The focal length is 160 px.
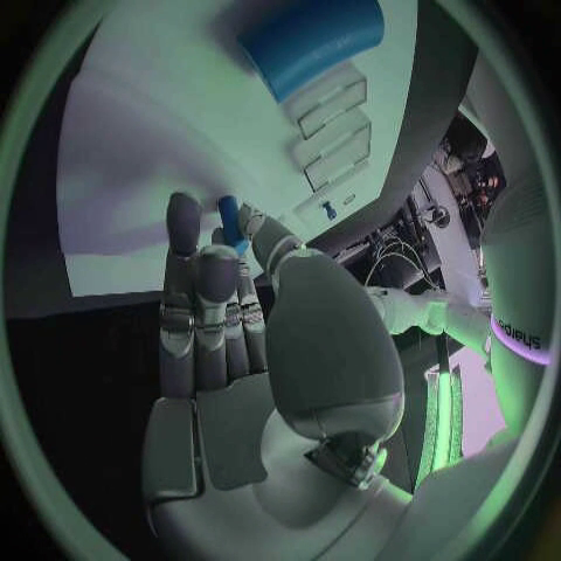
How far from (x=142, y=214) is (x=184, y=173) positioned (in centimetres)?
4.4

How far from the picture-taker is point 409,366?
66.68 inches

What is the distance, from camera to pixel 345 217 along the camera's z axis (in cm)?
31.3

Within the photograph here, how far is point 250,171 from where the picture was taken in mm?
116

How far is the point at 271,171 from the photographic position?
126mm

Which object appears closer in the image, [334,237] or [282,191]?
[282,191]

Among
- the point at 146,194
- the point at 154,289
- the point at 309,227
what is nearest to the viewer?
the point at 146,194

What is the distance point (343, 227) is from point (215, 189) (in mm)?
341

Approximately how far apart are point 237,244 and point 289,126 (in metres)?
0.08

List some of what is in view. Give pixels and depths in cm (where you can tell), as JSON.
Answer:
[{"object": "cylinder", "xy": [313, 44]}, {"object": "peg", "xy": [233, 221], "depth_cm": 11.3}]

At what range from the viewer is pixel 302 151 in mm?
103

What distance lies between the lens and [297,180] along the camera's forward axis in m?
0.15

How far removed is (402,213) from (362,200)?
42.2 cm

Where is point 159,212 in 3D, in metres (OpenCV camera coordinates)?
(-0.093, -0.043, 0.099)

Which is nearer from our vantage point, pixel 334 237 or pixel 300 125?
pixel 300 125

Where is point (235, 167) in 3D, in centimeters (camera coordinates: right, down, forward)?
(-3.1, -6.9, 10.5)

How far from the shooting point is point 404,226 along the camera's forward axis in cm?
51.8

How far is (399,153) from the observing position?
0.531ft
